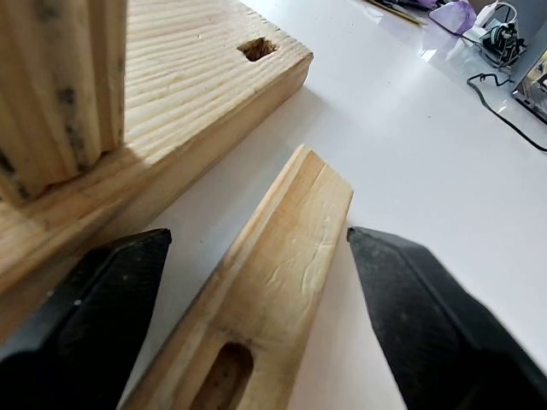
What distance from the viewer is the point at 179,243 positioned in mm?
103

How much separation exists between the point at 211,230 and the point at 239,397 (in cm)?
6.3

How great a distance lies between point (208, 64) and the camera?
0.128 metres

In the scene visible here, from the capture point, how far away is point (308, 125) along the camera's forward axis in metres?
0.174

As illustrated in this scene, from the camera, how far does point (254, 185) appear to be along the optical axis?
0.133m

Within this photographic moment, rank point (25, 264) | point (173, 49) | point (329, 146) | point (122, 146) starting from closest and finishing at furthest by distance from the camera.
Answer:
1. point (25, 264)
2. point (122, 146)
3. point (173, 49)
4. point (329, 146)

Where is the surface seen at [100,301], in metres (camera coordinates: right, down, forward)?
(-0.039, 0.019, 0.061)

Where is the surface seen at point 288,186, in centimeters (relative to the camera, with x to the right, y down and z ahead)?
(0.9, -1.4, 11.3)

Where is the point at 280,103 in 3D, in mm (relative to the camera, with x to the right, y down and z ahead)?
(8, -79, 176)

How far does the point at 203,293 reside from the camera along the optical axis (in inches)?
3.08

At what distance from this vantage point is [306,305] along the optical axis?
0.086 metres

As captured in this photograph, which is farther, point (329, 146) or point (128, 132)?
point (329, 146)

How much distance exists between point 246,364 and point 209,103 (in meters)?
0.100

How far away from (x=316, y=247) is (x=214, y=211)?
0.048 metres

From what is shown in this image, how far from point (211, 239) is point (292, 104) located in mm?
122

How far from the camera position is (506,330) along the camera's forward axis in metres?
0.052

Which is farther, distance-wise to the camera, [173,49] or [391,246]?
[173,49]

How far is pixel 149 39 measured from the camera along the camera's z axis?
0.122m

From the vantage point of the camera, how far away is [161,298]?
9.1cm

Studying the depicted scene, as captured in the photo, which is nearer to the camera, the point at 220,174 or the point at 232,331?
the point at 232,331

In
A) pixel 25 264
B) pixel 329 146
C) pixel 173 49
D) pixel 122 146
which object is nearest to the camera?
pixel 25 264

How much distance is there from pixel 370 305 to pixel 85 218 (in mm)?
88

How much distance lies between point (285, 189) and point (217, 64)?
0.248ft
